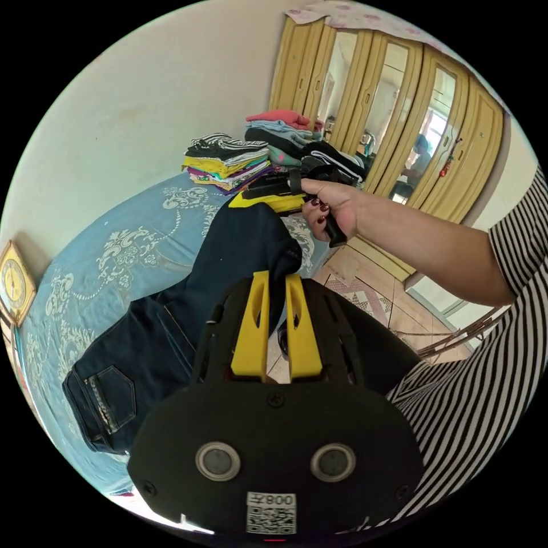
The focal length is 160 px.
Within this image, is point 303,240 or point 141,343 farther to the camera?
point 303,240

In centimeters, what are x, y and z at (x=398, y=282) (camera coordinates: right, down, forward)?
(178.1, 2.9, 195.9)

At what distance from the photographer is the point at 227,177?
0.858 metres

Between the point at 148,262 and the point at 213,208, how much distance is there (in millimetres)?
487

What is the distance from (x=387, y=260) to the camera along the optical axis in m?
1.884

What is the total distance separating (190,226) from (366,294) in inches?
74.53

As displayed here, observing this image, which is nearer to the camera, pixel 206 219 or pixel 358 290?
pixel 206 219

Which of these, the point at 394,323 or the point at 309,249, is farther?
the point at 394,323

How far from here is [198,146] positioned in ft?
2.619

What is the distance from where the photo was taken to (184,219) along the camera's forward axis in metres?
0.774

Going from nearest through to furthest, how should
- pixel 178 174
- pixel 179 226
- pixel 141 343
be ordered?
pixel 141 343 < pixel 179 226 < pixel 178 174

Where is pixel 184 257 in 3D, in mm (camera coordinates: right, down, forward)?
(-404, -102, 637)

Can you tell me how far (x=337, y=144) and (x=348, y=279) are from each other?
60.61 inches

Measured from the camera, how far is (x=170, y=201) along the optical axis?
0.855 meters

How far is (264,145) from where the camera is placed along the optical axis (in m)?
0.894

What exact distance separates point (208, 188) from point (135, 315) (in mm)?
983

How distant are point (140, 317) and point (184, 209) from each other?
0.696m

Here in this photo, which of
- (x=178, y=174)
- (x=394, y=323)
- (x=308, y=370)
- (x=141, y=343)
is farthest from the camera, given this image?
(x=394, y=323)

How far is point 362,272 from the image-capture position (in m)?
1.944

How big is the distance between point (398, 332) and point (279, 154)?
2.209 metres

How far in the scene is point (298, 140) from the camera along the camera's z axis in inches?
43.69

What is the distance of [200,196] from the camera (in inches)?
36.43

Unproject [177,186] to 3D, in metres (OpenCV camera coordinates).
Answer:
(-0.758, -0.712, 0.968)
